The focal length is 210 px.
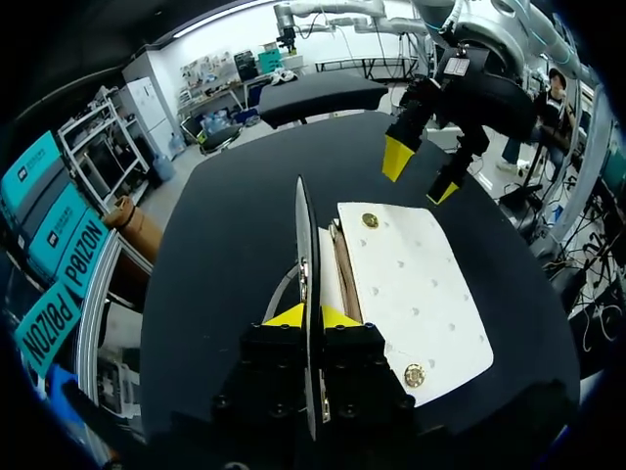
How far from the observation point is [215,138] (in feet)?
4.45

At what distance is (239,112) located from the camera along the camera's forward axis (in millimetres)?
3605

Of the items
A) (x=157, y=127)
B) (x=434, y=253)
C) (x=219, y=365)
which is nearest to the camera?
(x=434, y=253)

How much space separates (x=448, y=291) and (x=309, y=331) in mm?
131

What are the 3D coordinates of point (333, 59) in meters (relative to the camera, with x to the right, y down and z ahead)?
(0.422, -3.614, 3.200)

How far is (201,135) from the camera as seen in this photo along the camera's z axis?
1.41 meters

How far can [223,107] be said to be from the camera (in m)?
3.60

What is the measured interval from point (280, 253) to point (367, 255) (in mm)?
162

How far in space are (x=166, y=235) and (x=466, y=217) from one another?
23.81 inches

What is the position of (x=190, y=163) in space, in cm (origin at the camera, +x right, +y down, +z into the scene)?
(-201.2, -113.3, 283.7)

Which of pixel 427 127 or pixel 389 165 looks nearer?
pixel 389 165

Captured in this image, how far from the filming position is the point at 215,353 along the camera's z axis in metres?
0.21

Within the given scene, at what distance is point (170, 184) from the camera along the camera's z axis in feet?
8.33

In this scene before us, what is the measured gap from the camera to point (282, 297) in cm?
25.4

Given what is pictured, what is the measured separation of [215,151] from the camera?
129.4cm

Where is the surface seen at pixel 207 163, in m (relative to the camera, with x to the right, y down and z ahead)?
(-0.348, -0.229, 0.598)

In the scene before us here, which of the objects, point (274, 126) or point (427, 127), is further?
point (427, 127)

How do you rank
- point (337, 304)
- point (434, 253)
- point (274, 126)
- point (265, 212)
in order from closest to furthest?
point (337, 304)
point (434, 253)
point (265, 212)
point (274, 126)

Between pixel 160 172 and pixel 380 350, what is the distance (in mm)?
3560

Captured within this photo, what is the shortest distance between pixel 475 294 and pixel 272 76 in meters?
2.15

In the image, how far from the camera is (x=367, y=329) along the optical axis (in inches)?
3.23

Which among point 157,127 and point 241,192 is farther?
point 157,127
